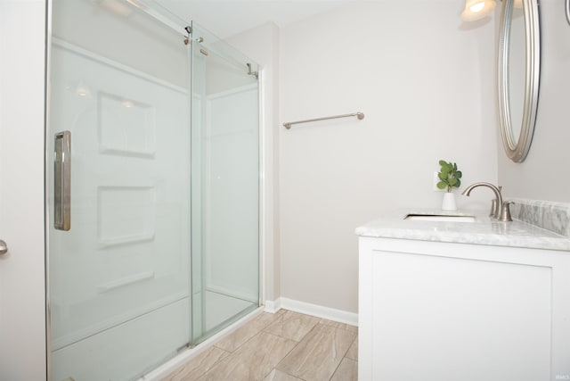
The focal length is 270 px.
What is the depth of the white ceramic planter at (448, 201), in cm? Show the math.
Edges: (449, 191), (449, 211)
Real span ≈ 10.5 cm
Apparent span = 211 − 191 = 20 px
Distance = focal length × real span / apparent span = 270 × 10.5 / 20 = 141.8 cm
